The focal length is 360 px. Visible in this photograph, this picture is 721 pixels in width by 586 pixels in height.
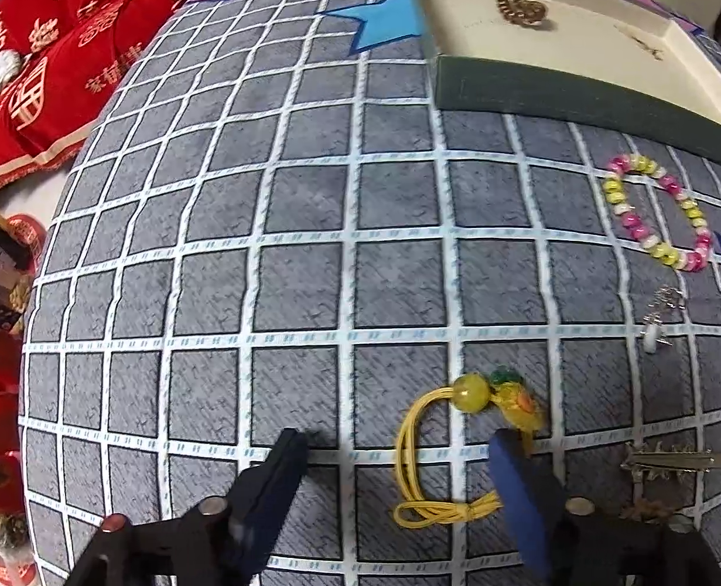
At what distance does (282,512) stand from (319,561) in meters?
0.043

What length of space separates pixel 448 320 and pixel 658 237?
0.122 metres

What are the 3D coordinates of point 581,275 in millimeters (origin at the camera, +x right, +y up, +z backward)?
(90, 10, -130)

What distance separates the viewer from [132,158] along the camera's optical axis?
0.606 feet

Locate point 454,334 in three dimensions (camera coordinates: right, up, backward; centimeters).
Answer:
(3.4, -1.5, -12.7)

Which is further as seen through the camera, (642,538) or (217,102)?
(217,102)

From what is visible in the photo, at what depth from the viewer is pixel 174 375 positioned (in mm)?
134

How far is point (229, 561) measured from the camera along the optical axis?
0.189 feet

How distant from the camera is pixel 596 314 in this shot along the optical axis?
0.405 ft

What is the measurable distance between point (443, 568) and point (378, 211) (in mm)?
141

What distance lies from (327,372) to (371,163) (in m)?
0.094

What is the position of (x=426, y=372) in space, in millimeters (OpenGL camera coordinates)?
(23, -28, -124)

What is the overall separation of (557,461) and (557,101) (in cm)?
17.3

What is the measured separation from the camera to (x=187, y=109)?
0.193 meters

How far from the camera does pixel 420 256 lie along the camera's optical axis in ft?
0.456

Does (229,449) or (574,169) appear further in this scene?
(574,169)

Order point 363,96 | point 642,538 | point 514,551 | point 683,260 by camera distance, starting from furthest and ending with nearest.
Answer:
point 363,96
point 683,260
point 514,551
point 642,538

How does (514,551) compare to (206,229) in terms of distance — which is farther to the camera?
(206,229)

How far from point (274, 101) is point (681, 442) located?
26.9cm

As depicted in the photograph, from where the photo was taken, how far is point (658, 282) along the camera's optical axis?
0.125 m

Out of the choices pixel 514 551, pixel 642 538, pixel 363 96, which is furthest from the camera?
pixel 363 96

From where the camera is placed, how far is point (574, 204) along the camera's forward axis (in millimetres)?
143

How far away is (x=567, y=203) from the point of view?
0.469ft
